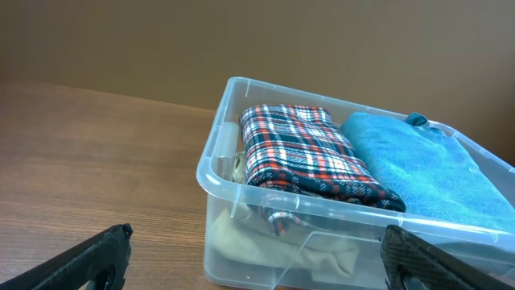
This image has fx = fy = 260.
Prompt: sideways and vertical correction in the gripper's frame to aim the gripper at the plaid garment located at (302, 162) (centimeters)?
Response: right 4.4 cm, down 5.5 cm

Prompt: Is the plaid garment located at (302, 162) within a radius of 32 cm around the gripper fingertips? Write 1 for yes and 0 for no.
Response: 1

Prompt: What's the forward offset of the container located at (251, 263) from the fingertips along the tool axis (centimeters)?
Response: 10.2 cm

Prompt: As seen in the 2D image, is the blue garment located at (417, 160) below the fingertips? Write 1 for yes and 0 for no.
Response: 0

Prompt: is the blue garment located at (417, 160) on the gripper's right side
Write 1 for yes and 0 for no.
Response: 1

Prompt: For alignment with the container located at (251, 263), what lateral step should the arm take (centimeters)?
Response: left 0.6 cm

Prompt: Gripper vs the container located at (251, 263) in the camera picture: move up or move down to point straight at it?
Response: down

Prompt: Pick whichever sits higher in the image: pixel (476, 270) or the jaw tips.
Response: the jaw tips

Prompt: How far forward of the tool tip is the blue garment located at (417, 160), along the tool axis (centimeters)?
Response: 21.1 cm

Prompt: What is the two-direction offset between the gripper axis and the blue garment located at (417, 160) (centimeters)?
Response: right 19.8 cm, down 8.7 cm

